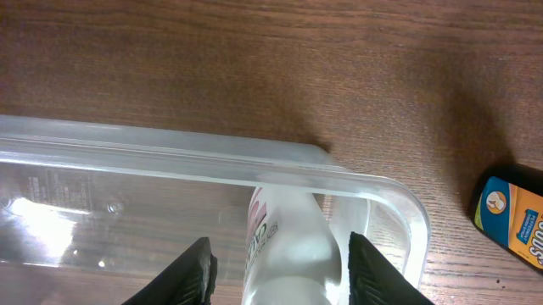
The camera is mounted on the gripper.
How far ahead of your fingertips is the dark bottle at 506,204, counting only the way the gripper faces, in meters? The along-axis distance from the fingertips to the dark bottle at 506,204 works out to 0.062 m.
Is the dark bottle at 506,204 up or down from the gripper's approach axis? In the gripper frame, the vertical direction toward the dark bottle at 506,204 is down.
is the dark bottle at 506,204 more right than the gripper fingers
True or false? true
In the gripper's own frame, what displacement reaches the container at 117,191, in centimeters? Using the gripper's own axes, the move from the fingertips to the container at 117,191 is 10.8 cm left, 3.6 cm down and 9.3 cm forward.
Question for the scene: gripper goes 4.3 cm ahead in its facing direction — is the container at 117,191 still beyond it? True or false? true
